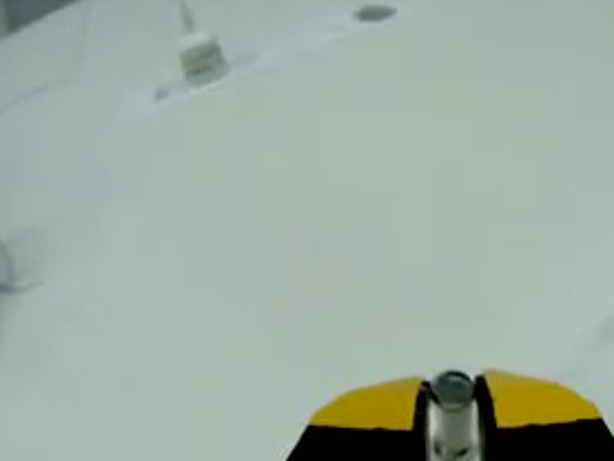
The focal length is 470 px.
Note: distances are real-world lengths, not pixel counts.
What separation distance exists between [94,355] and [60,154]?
21.1 cm

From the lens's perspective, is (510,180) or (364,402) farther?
(510,180)

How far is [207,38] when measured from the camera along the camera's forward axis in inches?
13.85

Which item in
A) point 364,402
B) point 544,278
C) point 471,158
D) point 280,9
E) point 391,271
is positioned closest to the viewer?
point 364,402

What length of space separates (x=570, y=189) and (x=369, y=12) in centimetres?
28.6

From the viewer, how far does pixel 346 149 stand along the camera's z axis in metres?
0.28

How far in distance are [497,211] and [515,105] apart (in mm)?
98

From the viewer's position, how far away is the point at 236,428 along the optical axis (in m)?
0.18

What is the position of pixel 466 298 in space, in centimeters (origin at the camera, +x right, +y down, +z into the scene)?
(6.7, 3.0, 19.4)

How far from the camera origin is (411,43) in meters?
0.36

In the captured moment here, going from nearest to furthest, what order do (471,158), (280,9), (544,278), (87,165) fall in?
(544,278) → (471,158) → (87,165) → (280,9)

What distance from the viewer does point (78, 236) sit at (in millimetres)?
284

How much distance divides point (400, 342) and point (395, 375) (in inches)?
0.60

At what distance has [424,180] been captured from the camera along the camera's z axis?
24.7cm

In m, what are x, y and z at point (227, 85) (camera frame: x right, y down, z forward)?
(-0.069, -0.114, 0.370)

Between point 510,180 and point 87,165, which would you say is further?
point 87,165

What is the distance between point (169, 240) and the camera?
0.858ft

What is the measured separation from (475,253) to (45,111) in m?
0.44

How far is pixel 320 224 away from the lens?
244 mm

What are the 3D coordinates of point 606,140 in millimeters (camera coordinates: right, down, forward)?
(174, -50, 232)

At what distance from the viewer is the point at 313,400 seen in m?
0.18

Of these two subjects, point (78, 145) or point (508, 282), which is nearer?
point (508, 282)

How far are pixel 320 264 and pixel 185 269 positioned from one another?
74 mm
